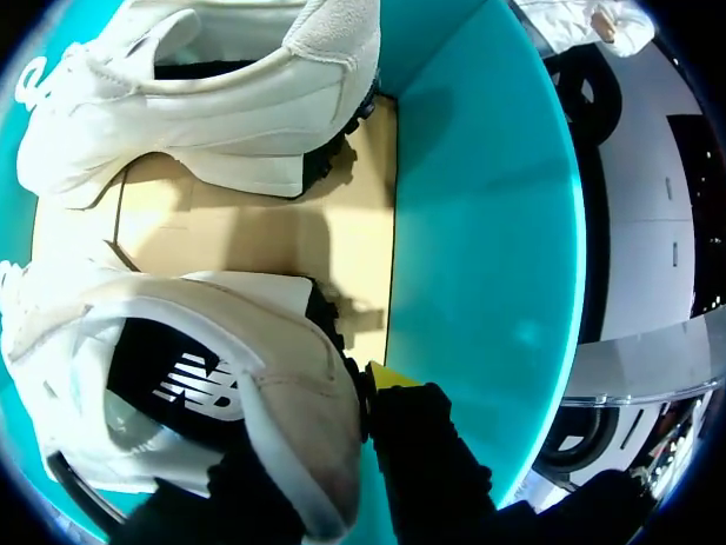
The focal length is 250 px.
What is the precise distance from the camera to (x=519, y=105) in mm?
71

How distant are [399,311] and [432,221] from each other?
0.064 m

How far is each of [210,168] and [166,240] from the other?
0.059 m

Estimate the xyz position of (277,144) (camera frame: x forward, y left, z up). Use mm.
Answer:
(100, 40, 59)

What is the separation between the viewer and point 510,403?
0.243ft

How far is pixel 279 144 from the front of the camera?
10.0cm

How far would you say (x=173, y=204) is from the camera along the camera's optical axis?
0.128m

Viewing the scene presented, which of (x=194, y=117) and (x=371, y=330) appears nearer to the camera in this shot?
(x=194, y=117)

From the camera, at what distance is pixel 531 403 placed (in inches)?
2.55

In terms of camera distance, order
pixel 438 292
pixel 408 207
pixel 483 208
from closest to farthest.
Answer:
pixel 483 208, pixel 438 292, pixel 408 207

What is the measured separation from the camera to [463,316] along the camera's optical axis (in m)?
0.108

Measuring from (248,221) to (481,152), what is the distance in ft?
0.462

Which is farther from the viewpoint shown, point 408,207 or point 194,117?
point 408,207

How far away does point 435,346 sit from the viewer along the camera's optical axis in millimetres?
125

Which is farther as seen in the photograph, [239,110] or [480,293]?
[480,293]

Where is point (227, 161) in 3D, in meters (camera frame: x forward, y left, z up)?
(0.110, 0.072, 0.059)

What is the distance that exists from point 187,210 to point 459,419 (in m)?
0.201

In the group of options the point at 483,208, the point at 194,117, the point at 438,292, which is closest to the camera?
the point at 194,117

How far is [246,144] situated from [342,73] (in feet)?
0.178

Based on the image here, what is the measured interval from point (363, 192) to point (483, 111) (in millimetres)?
102

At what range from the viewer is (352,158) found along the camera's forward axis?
0.554 ft

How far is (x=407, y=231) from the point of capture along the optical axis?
162mm

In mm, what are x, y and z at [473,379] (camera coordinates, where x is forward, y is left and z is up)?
(96, -49, -48)
